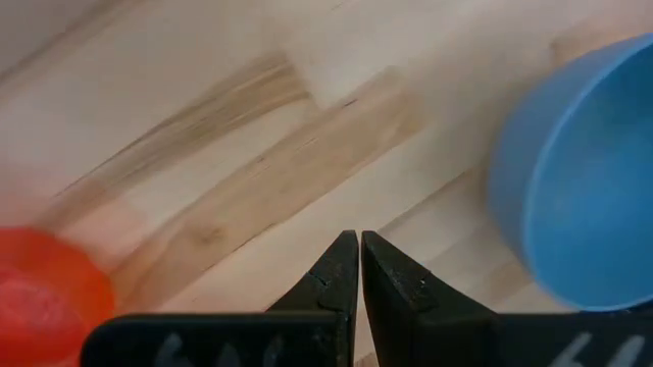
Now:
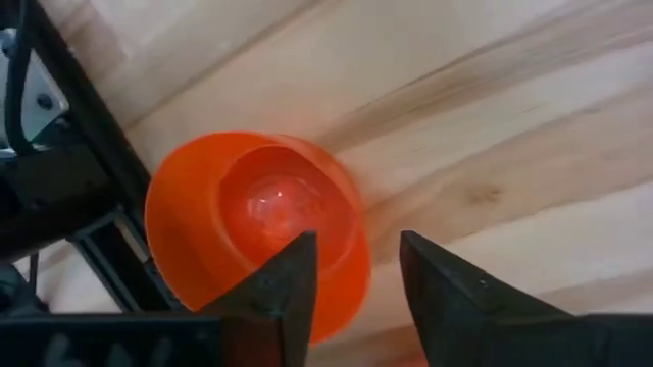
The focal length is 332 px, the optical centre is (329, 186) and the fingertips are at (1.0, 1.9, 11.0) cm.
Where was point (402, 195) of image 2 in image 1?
[137, 254]
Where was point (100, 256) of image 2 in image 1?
out of view
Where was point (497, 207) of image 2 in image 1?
[224, 242]
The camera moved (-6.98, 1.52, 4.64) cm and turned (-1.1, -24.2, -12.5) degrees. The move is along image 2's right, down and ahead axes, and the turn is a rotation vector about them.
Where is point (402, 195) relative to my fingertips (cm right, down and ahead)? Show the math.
Match in image 1: (137, 254)
Lens distortion: small
Without the rotation = (137, 254) rotated by (1.1, 24.2, 12.5) degrees = (287, 215)
Shift in x = 287 - 402 = -115 px
Pixels from centre = 287 - 329 = -42 px
Depth = (focal length * move right - pixels from centre * move ahead) / shift = (332 * (-6.98) - (-42) * 4.64) / (-115) = (-2317.36 - (-194.88)) / (-115) = -2122.48 / (-115) = 18.5 cm
Right of the camera = (x - centre x) * depth / focal length = (402 - 329) * 18.5 / 332 = 4.1 cm
Down from the camera = (y - centre y) * depth / focal length = (195 - 186) * 18.5 / 332 = 0.5 cm
Offset = (right, down, depth) - fingertips = (4.1, 0.5, 18.5) - (1.0, 1.9, 11.0) = (3.1, -1.4, 7.5) cm
Between the fingers? no
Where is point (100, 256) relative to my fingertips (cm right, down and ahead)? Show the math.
Match in image 1: out of view, so can't triangulate
Estimated depth: about 21.4 cm
Right of the camera: about -15.0 cm
Down from the camera: about 4.6 cm
Offset = (right, down, depth) - fingertips = (-15.0, 4.6, 21.4) - (1.0, 1.9, 11.0) = (-16.0, 2.7, 10.4) cm
Between the fingers? no
